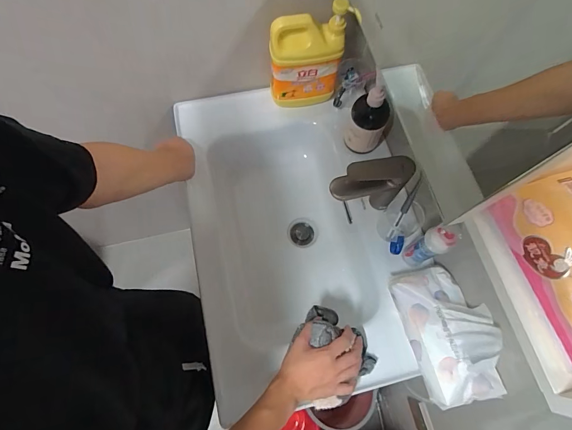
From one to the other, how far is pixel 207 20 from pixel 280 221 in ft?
1.55

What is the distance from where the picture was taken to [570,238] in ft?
0.81

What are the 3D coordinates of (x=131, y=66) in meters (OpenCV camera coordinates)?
(-0.359, -0.343, 0.745)

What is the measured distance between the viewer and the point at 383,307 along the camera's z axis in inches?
25.02

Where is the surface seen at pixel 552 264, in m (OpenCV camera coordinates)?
(0.211, 0.039, 0.255)

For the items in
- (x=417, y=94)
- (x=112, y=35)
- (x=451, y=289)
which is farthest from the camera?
(x=417, y=94)

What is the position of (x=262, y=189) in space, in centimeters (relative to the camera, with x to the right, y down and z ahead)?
(-5.9, -6.5, 82.1)

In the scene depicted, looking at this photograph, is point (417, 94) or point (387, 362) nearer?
point (387, 362)

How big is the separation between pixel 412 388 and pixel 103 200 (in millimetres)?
1115

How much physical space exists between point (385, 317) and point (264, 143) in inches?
19.11

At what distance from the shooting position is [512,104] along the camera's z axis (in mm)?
642

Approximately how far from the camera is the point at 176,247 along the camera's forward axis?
1.68 m

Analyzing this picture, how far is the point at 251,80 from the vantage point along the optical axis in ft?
2.62

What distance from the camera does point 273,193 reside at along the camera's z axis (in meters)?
0.82

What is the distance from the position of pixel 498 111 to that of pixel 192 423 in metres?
0.87

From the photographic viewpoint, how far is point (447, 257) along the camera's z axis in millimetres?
652

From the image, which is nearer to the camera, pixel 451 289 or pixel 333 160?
pixel 451 289

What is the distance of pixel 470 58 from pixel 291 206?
875 millimetres

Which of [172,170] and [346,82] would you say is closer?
[172,170]

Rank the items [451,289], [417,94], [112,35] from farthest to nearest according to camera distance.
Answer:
[417,94] > [112,35] > [451,289]

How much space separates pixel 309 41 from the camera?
0.61m

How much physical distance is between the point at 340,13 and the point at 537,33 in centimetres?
83.7

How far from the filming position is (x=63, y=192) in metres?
0.33
